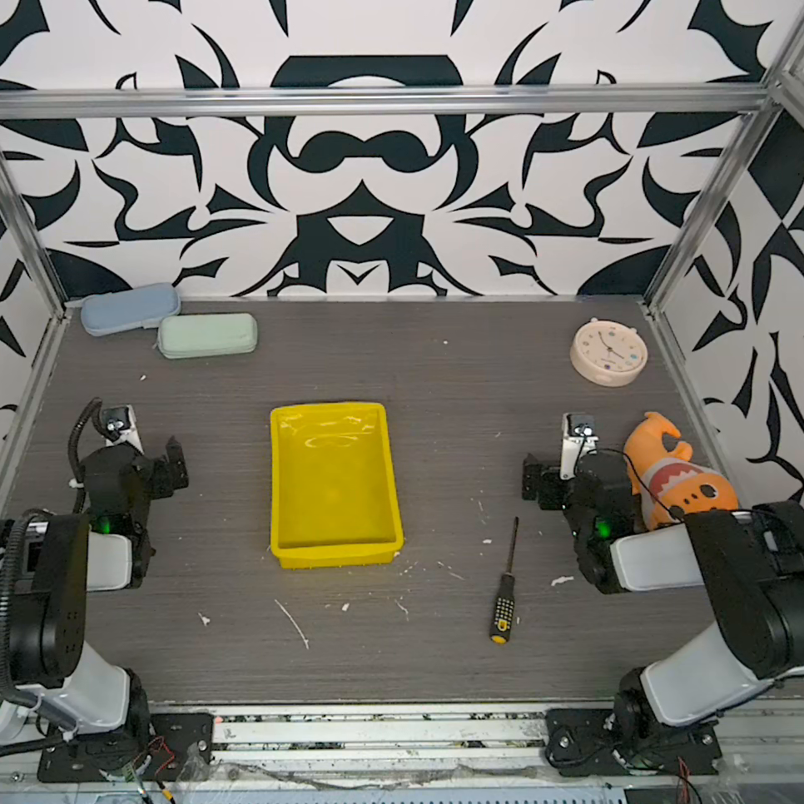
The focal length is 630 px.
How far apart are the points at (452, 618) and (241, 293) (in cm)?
73.4
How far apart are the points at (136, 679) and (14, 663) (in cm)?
27.4
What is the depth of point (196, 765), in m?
0.735
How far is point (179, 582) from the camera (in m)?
0.884
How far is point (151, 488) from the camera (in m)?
0.852
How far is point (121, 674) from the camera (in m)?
0.656
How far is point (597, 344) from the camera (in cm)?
113.7
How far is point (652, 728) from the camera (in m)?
0.650
